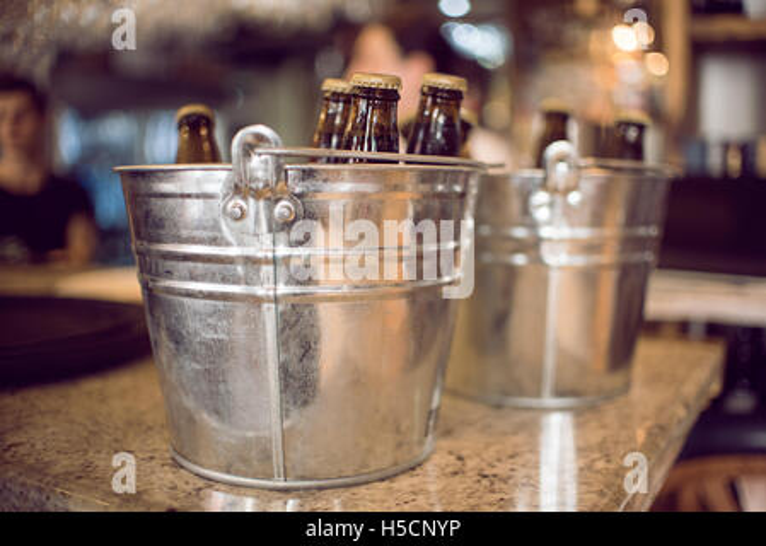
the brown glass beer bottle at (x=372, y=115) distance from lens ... 0.73 m
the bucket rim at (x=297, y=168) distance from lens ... 0.65 m
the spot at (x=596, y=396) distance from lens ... 0.90 m
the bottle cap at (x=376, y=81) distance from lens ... 0.71 m
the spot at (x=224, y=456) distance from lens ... 0.71 m
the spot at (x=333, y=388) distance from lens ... 0.68 m
